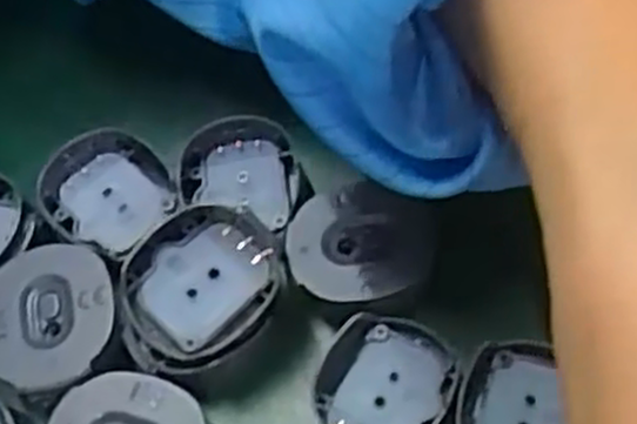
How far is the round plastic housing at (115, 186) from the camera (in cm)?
18.8
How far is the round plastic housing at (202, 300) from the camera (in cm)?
16.8
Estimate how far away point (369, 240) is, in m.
0.17
